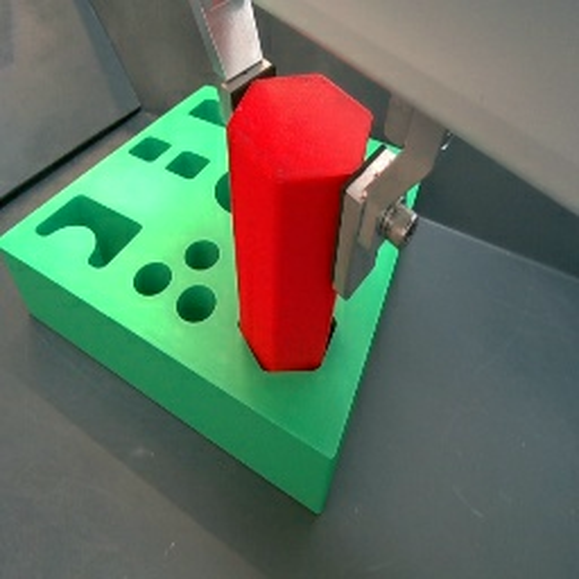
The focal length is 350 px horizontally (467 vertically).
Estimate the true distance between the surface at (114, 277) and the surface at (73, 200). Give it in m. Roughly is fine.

About 0.08 metres

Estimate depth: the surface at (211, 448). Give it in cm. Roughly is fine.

About 20 centimetres

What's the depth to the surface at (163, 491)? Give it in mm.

About 190 millimetres

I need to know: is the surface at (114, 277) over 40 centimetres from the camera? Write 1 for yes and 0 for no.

0

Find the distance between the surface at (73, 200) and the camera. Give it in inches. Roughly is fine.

About 10 inches

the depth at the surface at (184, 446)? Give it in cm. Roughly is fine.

About 20 centimetres

